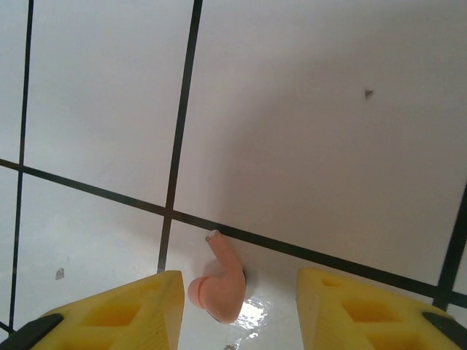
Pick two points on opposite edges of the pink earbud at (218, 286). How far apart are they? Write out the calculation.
Real size ≈ 2.6 cm
Opposite edges: (209, 313), (232, 247)
Apparent size = √((232 - 209)² + (313 - 247)²) = 70 px
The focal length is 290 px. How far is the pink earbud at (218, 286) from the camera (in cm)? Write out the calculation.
Distance from the camera = focal length · real size / apparent size = 290 · 2.6 / 70 = 10.8 cm
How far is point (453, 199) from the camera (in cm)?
8.3
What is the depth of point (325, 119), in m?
0.096
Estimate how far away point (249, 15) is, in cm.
10.3
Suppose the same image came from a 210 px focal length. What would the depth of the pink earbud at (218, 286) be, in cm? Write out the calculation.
Distance from the camera = focal length · real size / apparent size = 210 · 2.6 / 70 = 7.8 cm
